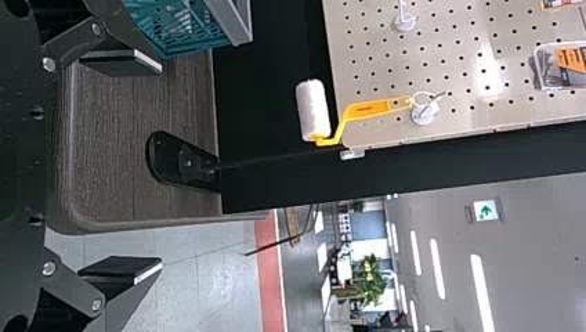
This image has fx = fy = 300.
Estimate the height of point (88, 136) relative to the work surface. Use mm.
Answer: 0
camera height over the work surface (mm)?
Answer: 280
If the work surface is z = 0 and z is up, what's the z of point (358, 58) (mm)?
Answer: 314
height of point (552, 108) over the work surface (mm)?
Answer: 592
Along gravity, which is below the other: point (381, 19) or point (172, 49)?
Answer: point (172, 49)
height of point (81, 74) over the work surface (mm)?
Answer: 0
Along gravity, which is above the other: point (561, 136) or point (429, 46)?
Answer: point (561, 136)
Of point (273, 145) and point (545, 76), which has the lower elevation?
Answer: point (273, 145)
